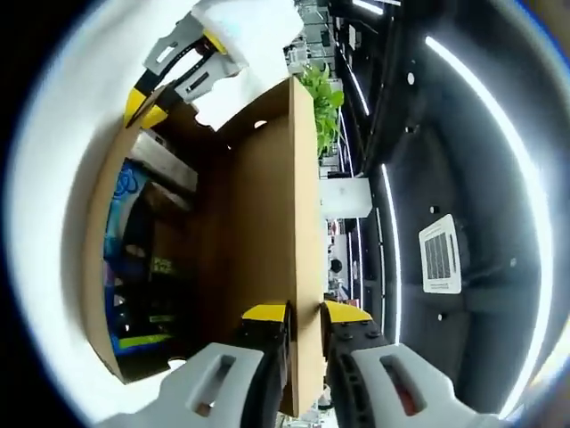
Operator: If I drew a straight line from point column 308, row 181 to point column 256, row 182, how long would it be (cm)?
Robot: 7.4 centimeters
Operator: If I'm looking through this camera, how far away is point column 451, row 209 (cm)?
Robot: 203.7 centimeters
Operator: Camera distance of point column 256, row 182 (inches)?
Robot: 7.6 inches
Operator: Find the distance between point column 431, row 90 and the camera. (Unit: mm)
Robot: 1907 millimeters
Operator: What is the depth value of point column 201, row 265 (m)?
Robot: 0.210 meters
